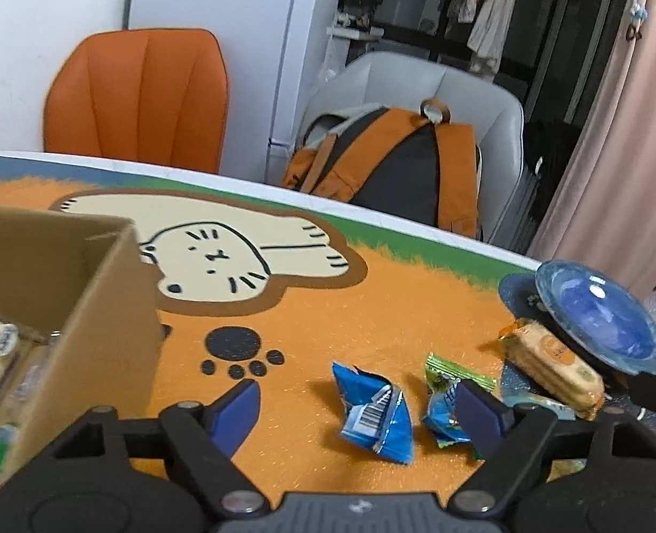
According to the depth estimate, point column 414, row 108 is 76.6 centimetres from the camera.
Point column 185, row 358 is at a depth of 23.0 centimetres.
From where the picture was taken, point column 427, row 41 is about 258.7 centimetres away.
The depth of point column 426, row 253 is 38.1 centimetres.
